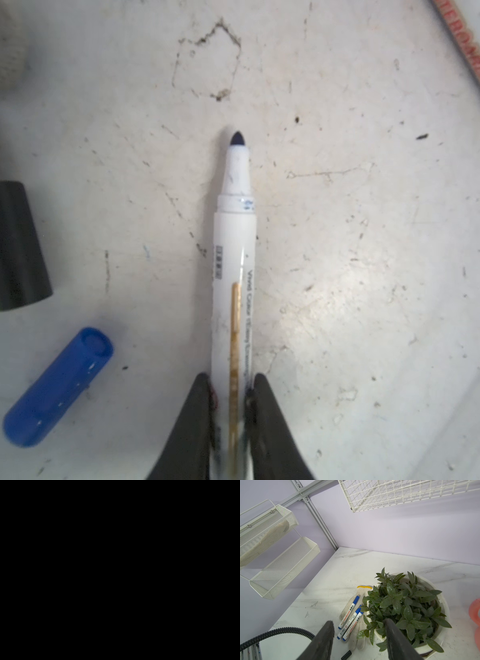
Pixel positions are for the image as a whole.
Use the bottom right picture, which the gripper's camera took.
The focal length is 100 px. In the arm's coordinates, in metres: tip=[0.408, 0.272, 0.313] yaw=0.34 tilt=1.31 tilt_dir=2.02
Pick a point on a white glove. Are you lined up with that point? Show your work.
White glove: at (356, 642)
Going straight down, the gripper lands at: (384, 651)
Offset right in the picture ~ -0.119 m
Offset up in the picture ~ 0.055 m
Picture right, in the arm's axes = (cos(yaw), sin(yaw)) = (cos(0.34), sin(0.34)) = (0.943, 0.333)
Picture up, in the arm's axes = (-sin(yaw), cos(yaw)) = (-0.333, 0.943)
Move = offset right * picture right + offset up * picture up = -0.119 * (0.943, 0.333) + 0.055 * (-0.333, 0.943) = (-0.131, 0.012) m
New position = tip + move = (0.408, 0.272) + (-0.131, 0.012) = (0.277, 0.284) m
Length of the move = sqrt((-0.131)**2 + 0.012**2) = 0.132 m
Lined up (within 0.02 m)? 0.132 >= 0.02, so no
